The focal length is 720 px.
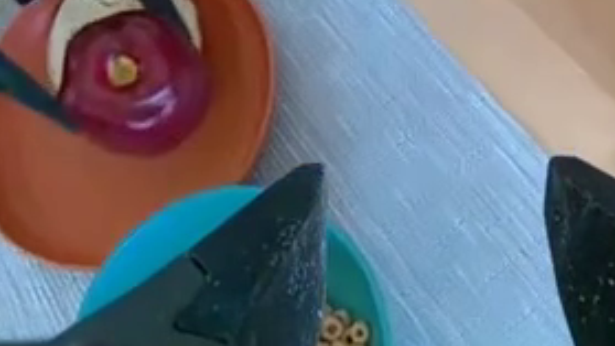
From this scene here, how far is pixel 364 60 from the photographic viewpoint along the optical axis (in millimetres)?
412

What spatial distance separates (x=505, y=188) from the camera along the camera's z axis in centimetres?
36.8

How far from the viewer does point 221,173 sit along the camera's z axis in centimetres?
40.1

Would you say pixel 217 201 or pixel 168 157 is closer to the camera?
pixel 217 201

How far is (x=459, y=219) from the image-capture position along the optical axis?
372mm

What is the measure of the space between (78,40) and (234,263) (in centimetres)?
28.9

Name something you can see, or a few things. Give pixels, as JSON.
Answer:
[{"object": "pale toast slice", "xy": [91, 9]}]

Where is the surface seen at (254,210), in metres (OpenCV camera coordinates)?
(-0.006, 0.004, 0.089)

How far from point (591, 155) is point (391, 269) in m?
0.12

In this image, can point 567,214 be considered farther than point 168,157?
No

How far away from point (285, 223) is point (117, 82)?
10.52 inches

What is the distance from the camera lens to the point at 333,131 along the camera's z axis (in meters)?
0.41

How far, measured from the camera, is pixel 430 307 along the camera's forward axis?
36.6cm

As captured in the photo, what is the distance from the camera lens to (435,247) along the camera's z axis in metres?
0.37

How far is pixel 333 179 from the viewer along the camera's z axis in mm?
400

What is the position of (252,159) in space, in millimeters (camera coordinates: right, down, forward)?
(-29, -8, 392)

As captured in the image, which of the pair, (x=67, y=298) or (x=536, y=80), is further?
(x=67, y=298)

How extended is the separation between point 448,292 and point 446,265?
0.043ft
